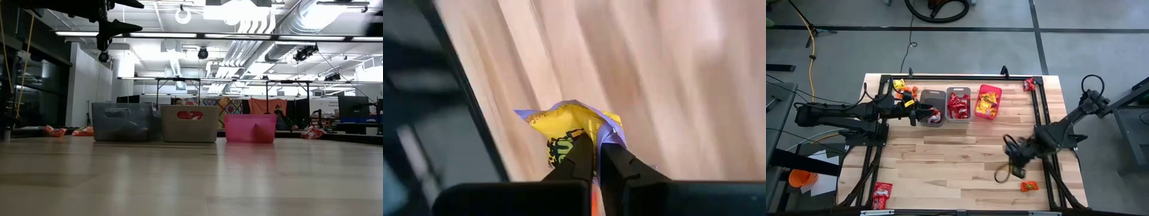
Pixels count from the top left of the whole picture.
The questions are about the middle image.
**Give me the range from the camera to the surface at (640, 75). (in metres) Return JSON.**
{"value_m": 0.217}

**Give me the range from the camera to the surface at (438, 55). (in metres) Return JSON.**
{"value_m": 0.287}

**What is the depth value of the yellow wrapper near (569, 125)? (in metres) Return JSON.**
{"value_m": 0.111}

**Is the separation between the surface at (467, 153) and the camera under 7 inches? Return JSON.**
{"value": false}

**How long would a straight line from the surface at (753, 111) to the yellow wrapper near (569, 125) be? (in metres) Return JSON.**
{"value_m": 0.201}

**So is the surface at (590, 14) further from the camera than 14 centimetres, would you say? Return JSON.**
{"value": true}

